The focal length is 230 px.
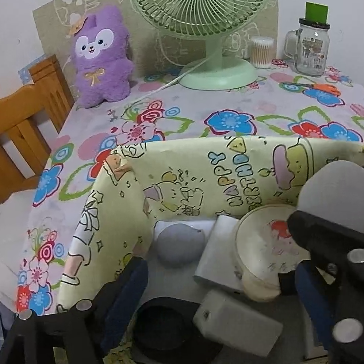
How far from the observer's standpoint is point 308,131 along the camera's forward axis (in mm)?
284

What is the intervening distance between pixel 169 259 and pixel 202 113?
246mm

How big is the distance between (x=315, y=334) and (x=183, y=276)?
115mm

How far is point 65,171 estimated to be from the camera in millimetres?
318

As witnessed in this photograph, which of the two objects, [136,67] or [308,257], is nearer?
[308,257]

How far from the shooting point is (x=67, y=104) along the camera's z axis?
0.491 meters

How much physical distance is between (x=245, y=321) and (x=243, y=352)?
43 millimetres

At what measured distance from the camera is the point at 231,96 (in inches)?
14.95

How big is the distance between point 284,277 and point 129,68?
46.3cm

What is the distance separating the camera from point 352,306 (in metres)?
0.040

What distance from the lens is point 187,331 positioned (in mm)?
132

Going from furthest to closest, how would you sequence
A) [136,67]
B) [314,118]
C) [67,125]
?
1. [136,67]
2. [67,125]
3. [314,118]

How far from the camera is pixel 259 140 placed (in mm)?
138

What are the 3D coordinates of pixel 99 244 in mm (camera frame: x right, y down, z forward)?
(-50, 36, 123)

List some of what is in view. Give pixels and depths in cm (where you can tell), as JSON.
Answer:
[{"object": "black ring", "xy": [168, 336]}, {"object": "gray charger", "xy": [237, 326], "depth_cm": 11.0}, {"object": "white block", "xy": [217, 255], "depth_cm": 15.5}, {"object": "yellow box", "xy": [180, 178], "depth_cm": 16.4}, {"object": "round cream tin", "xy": [267, 248], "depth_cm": 13.9}, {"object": "jar", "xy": [312, 49], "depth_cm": 37.5}]

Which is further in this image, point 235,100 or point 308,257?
point 235,100

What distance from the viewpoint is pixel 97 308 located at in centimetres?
6.9

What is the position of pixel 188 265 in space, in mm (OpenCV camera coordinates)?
(4, 70, 180)
